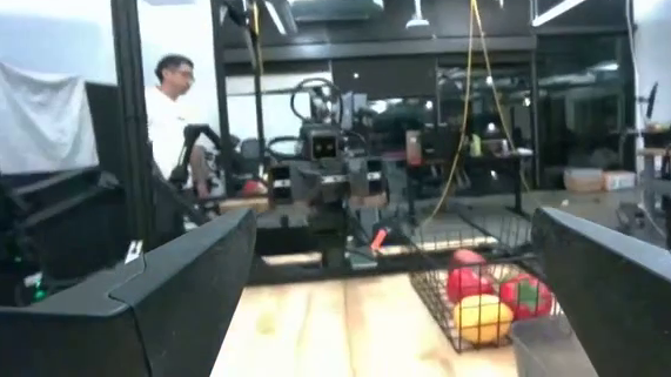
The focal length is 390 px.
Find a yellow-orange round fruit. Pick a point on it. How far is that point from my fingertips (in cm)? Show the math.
Where the fingertips would meet: pixel (405, 228), depth ≈ 10.9 cm
Yellow-orange round fruit: pixel (482, 316), depth ≈ 49.0 cm
Ahead = object depth − fingertip depth = 49.0 − 10.9 = 38.1 cm
Right of the fingertips ≈ 13.6 cm
Down from the fingertips ≈ 17.8 cm
Distance = √(ahead² + right² + down²) = √(38.1² + 13.6² + 17.8²) = 44.2 cm
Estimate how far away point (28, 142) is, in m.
2.293
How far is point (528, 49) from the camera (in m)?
4.849
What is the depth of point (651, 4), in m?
4.581
